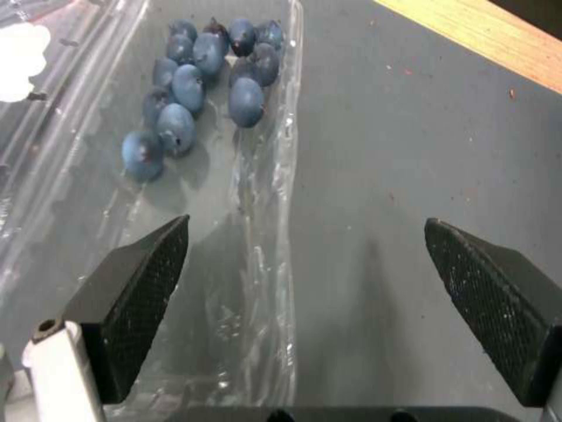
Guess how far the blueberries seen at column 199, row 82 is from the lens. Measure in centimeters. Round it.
17 centimeters
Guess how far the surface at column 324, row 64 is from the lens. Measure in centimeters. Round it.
22 centimeters
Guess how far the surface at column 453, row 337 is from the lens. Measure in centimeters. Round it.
14 centimeters
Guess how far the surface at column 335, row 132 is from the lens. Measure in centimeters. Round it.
19 centimeters
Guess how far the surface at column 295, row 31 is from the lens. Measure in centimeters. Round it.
24 centimeters
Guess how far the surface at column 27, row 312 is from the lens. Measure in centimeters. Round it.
12 centimeters
